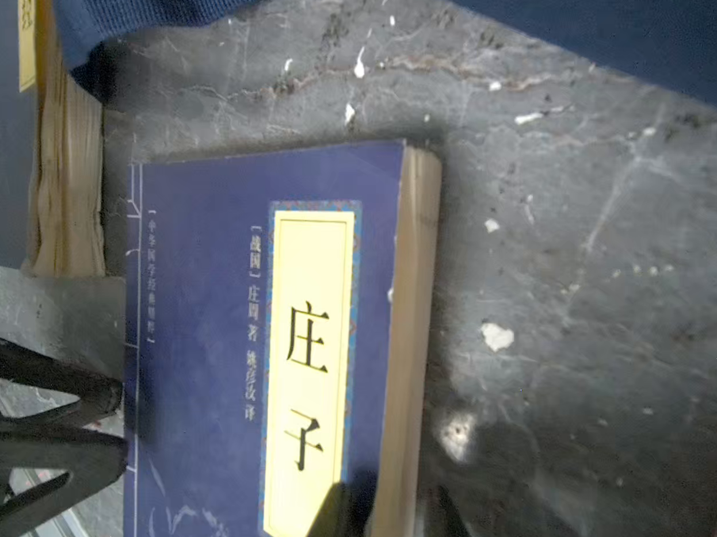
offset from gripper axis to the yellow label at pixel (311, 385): 20 millimeters left, then 16 millimeters up
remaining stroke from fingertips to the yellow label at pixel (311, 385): 21 millimeters
